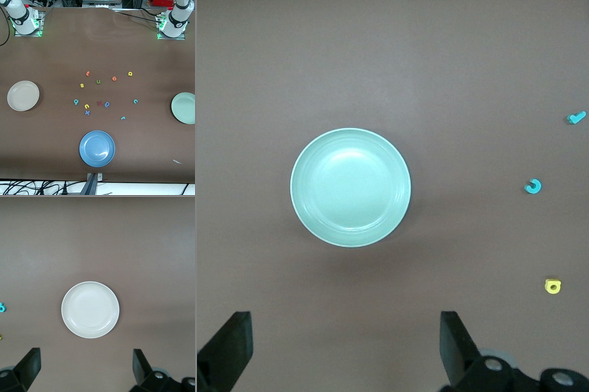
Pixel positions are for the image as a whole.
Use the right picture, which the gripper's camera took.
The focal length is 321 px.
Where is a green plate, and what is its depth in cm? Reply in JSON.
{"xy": [350, 188], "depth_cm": 54.4}
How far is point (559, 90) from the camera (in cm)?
52.4
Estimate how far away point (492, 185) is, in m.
0.549
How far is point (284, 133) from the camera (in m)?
0.537
